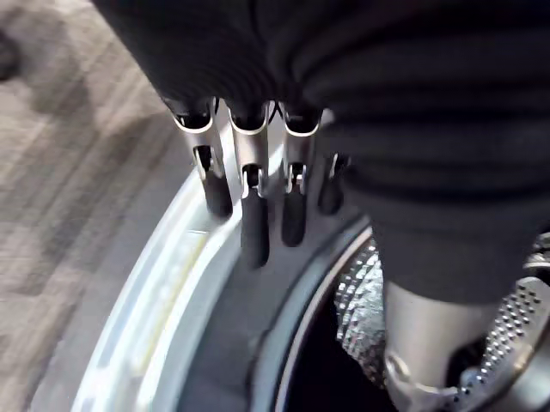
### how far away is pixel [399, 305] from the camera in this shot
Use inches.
2.9 inches, roughly.

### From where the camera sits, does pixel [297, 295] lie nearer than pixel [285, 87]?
No.

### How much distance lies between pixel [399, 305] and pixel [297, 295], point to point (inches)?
Estimated: 3.0 inches.

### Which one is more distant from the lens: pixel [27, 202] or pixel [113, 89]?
Pixel [113, 89] is farther.

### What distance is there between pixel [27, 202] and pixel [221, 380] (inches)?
Close to 12.2 inches.

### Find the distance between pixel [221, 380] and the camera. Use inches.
Around 4.8 inches.

